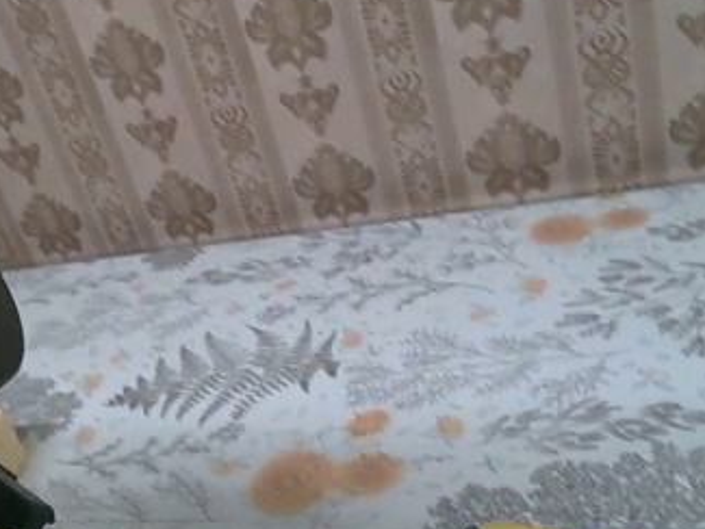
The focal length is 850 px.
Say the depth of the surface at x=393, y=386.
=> 49.6 centimeters
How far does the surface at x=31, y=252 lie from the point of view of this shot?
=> 80.1 centimeters
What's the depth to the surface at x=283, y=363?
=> 54.2 centimeters
